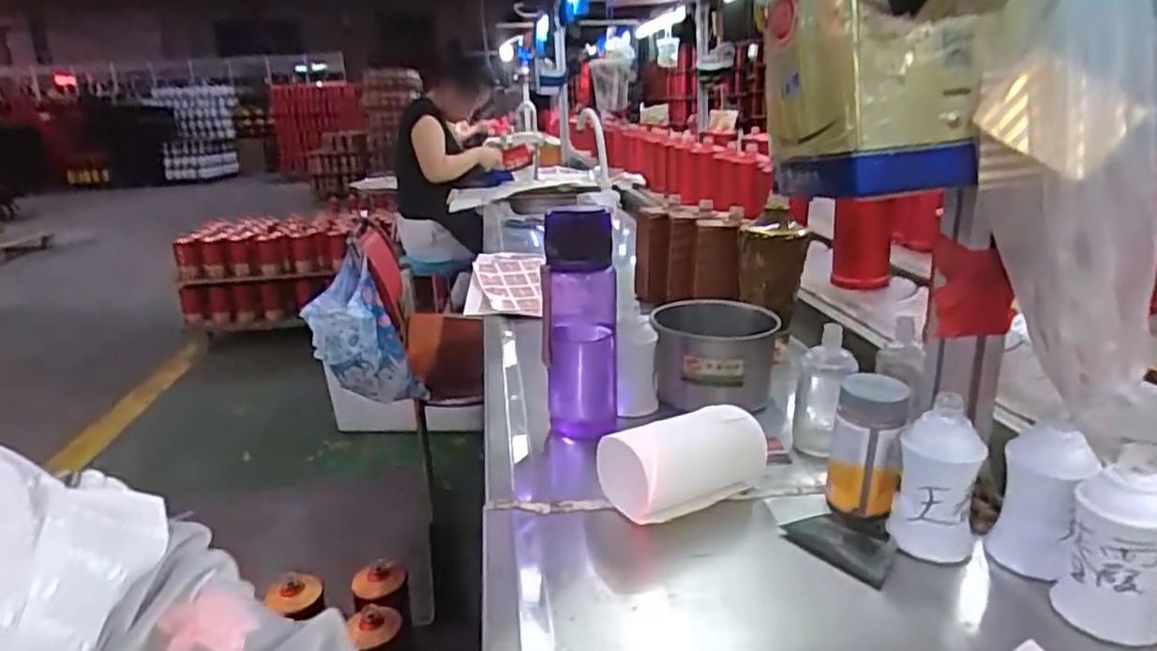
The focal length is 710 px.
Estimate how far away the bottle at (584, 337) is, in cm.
72.1
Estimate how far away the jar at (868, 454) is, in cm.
58.0
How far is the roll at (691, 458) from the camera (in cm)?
61.1
